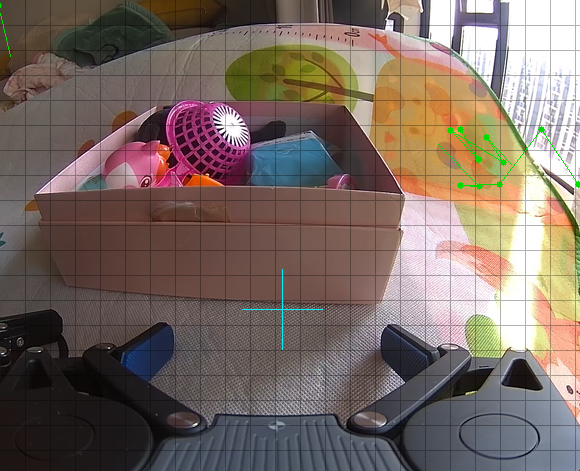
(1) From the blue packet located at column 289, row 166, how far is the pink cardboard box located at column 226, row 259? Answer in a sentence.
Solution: As the crow flies, the blue packet located at column 289, row 166 to the pink cardboard box located at column 226, row 259 is 9.0 cm.
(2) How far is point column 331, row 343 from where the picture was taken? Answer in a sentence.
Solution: Seen from the camera, point column 331, row 343 lies at a depth of 14.9 cm.
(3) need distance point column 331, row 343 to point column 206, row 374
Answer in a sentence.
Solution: A straight line from point column 331, row 343 to point column 206, row 374 would be 6.2 cm long.
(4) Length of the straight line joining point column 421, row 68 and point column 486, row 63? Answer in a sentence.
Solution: Measured in 3D, the distance from point column 421, row 68 to point column 486, row 63 is 246.6 cm.
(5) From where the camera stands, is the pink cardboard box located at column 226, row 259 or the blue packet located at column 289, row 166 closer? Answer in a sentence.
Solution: Out of the pink cardboard box located at column 226, row 259 and the blue packet located at column 289, row 166, closest to the camera is the pink cardboard box.
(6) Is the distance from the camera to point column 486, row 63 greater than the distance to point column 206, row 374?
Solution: Yes
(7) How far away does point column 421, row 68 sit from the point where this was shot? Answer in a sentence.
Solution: In this image, the depth of point column 421, row 68 is roughly 37.4 cm.
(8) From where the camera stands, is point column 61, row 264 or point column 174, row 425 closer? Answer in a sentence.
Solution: From the camera's viewpoint, the closer of point column 61, row 264 and point column 174, row 425 is point column 174, row 425.
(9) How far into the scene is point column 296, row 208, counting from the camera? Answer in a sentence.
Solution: The distance between the camera and point column 296, row 208 comes out to 13.7 cm.
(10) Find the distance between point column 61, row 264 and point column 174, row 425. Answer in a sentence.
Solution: The distance from point column 61, row 264 to point column 174, row 425 is 16.2 cm.
